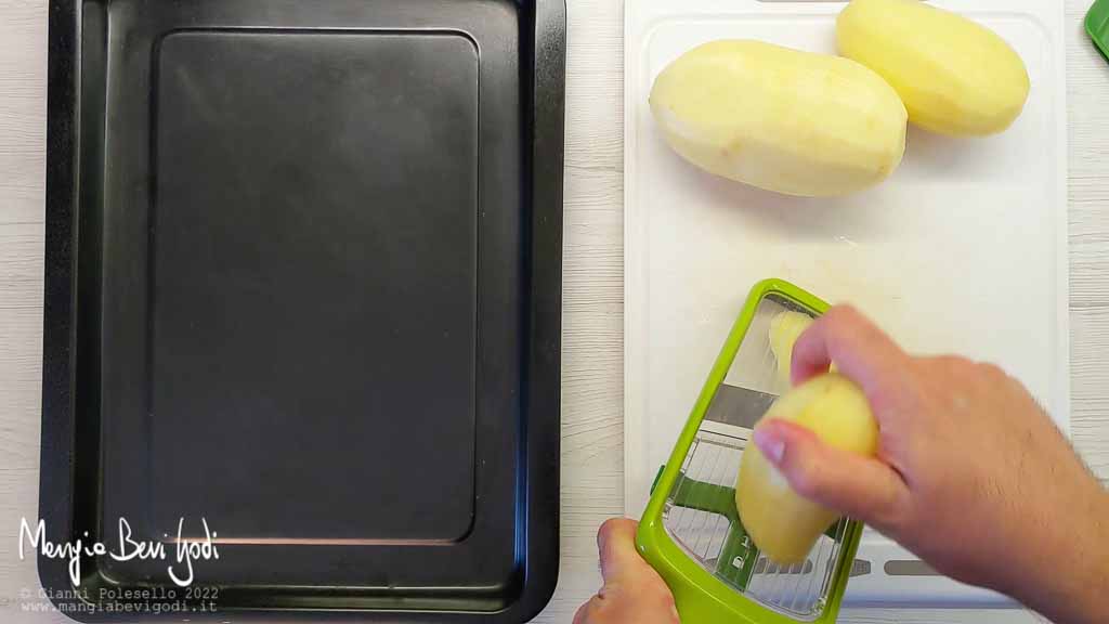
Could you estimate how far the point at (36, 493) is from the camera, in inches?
26.3 inches

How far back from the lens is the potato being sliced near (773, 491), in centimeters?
52.6 centimeters

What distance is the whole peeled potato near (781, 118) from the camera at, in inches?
23.5 inches

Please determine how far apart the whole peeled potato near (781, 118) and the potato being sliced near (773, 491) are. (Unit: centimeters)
21.6 centimeters

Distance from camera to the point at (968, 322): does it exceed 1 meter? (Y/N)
N

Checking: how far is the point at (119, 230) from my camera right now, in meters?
0.662 meters

